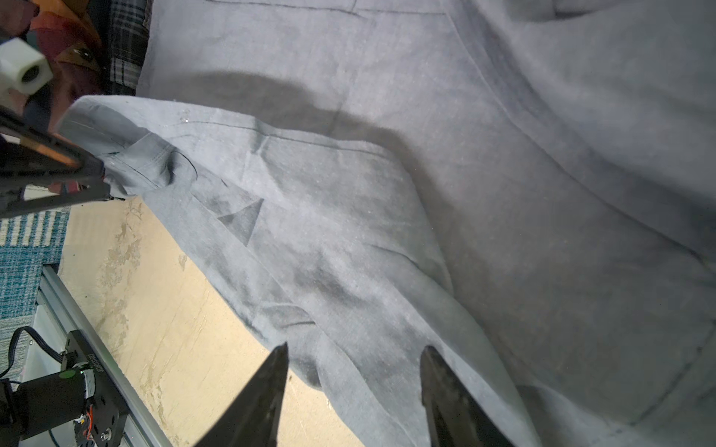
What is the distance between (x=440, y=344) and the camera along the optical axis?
0.122 meters

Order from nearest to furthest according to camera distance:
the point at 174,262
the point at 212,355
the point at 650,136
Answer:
the point at 650,136, the point at 212,355, the point at 174,262

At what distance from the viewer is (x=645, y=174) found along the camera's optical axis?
0.309 ft

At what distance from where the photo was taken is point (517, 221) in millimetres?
132

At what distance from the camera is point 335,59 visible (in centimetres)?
19.3

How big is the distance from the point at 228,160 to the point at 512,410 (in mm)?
212

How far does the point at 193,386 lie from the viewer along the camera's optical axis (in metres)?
0.259

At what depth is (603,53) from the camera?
0.299 feet

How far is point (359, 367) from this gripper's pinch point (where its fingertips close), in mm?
65

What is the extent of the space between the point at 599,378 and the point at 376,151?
148mm

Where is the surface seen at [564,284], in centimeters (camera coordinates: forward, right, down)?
(12.3, 10.3, 2.9)

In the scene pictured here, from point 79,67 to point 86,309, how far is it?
1.105ft

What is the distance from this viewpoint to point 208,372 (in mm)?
249

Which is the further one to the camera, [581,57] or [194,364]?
[194,364]

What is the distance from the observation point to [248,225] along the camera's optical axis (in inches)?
8.37

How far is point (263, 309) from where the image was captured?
192 millimetres

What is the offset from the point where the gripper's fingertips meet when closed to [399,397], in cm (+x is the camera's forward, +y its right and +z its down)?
(4.4, 2.6, 4.0)

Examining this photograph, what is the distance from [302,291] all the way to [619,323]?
167mm

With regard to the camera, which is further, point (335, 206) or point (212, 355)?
point (212, 355)

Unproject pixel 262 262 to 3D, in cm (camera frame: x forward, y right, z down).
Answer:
(20.1, -7.3, 3.1)

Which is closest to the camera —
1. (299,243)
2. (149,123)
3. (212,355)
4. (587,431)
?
(587,431)

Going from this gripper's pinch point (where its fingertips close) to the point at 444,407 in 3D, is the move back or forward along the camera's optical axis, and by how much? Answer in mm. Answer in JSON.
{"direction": "back", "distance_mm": 22}

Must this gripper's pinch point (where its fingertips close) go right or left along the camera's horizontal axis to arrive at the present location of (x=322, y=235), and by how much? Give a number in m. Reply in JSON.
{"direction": "left", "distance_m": 0.020}

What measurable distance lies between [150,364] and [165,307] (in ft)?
0.239

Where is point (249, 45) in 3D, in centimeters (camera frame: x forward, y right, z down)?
(24.2, -10.0, -15.8)

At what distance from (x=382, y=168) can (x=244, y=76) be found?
18.7 cm

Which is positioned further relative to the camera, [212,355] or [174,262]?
[174,262]
